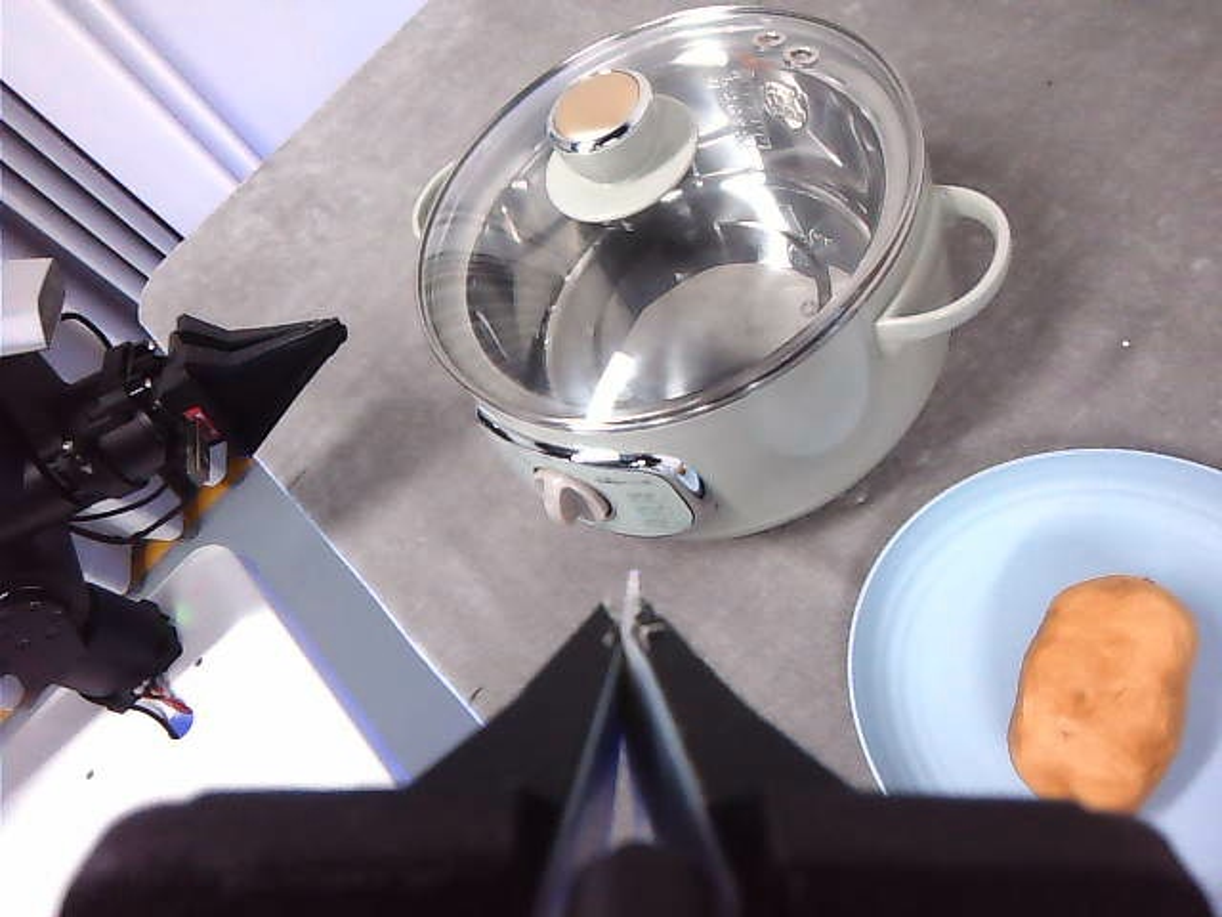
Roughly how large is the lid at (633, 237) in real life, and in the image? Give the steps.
Physical span ≈ 23.8 cm
Edges: (437, 350), (901, 85)
Span in pixels = sqrt((901 - 437)^2 + (350 - 85)^2) = 534 px
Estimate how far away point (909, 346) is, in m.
0.361
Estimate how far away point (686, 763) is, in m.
0.084
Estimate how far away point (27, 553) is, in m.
0.430
